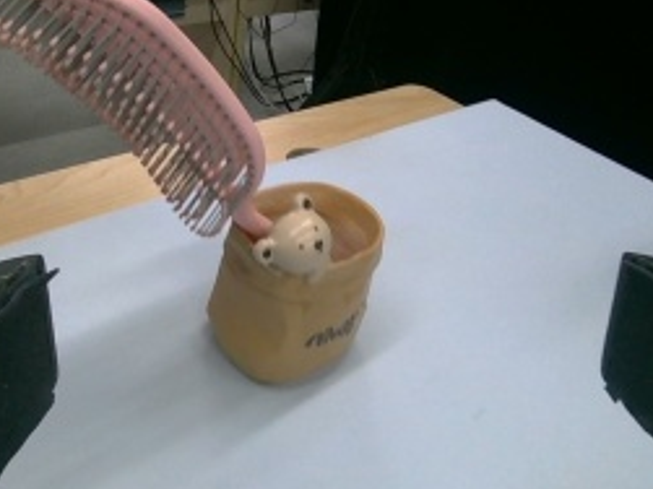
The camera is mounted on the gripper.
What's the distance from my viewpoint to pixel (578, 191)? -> 20 in
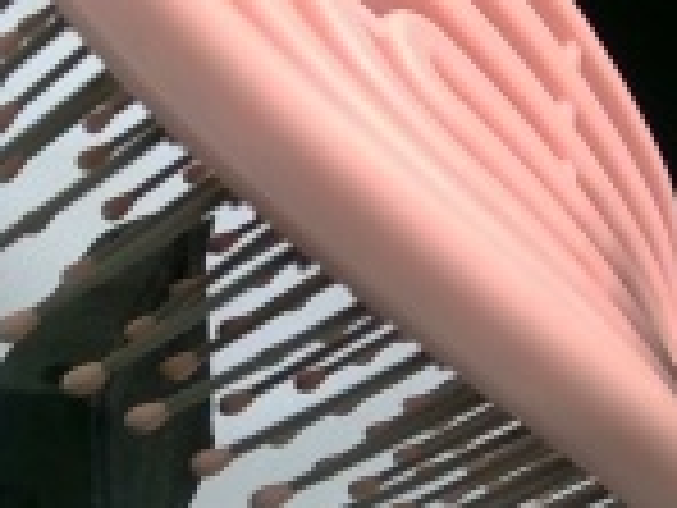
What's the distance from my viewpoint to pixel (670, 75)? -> 48 in
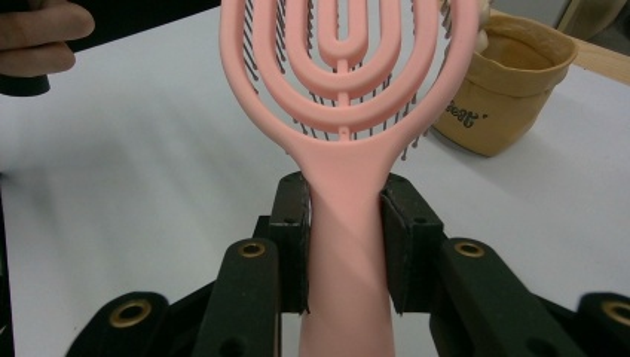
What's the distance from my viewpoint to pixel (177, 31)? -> 17 in
